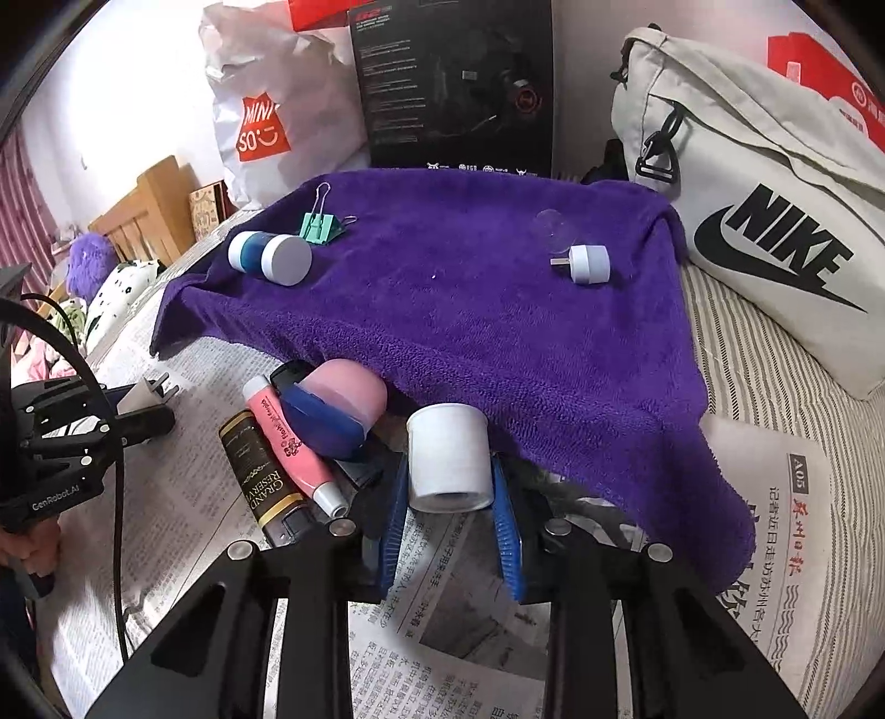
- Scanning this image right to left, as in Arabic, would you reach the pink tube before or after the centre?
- After
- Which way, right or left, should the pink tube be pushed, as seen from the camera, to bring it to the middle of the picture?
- Right
